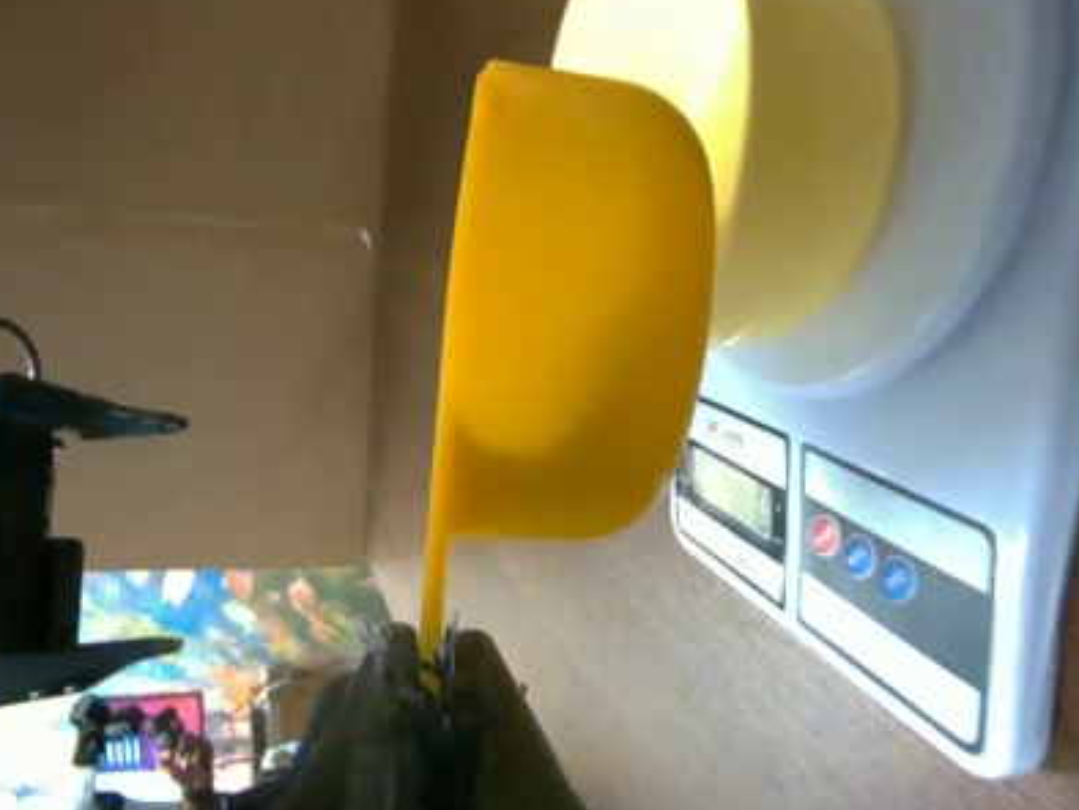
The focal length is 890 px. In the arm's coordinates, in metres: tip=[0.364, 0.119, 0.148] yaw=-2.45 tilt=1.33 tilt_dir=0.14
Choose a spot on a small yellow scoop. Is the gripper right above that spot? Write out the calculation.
Small yellow scoop: at (584, 223)
Spot straight below the gripper: right of the picture
Gap right in the picture ≈ -0.006 m
Gap up in the picture ≈ 0.051 m
Picture right, in the arm's axes = (cos(yaw), sin(yaw)) = (cos(-2.45), sin(-2.45)) = (-0.770, -0.638)
Picture up, in the arm's axes = (-sin(yaw), cos(yaw)) = (0.638, -0.770)
Move = gap right × picture right + gap up × picture up = -0.006 × (-0.770, -0.638) + 0.051 × (0.638, -0.770) = (0.037, -0.035) m
New position = tip + move = (0.364, 0.119) + (0.037, -0.035) = (0.401, 0.084) m
Length of the move = √(0.037² + (-0.035)²) = 0.051 m
Lined up (within 0.02 m)? 0.051 ≥ 0.02, so no
